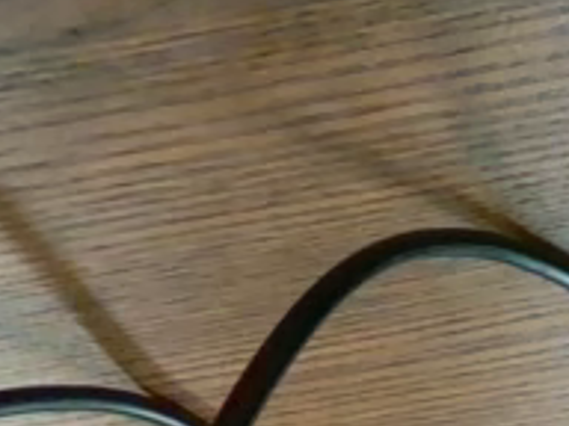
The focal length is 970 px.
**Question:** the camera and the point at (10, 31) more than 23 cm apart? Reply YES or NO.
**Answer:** NO.

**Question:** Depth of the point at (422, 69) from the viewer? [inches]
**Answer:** 4.3

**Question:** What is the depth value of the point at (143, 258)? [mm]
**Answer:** 125

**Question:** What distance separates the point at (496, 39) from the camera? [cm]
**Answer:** 10.7

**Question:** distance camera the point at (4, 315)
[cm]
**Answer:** 13.0

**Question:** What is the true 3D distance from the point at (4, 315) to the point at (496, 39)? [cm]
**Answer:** 7.3

